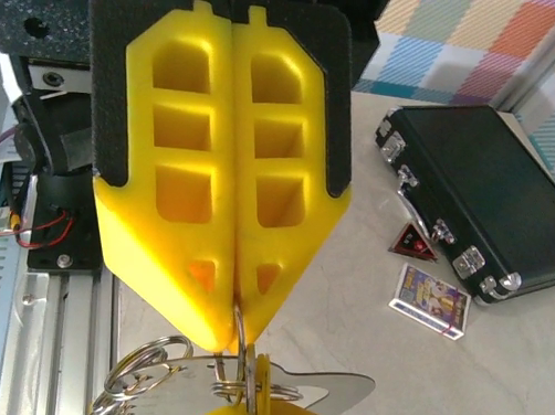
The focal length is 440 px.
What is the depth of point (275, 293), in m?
0.085
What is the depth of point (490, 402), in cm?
47.5
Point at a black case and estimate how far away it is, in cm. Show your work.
Location: (477, 192)
Edges: (406, 107), (551, 285)
Span in the image = sqrt((551 - 406)**2 + (285 - 107)**2) = 230 px
Physical span ~ 30.1 cm
Distance from the camera = focal length * physical span / span in the image = 440 * 30.1 / 230 = 57.6 cm
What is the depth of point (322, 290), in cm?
49.8
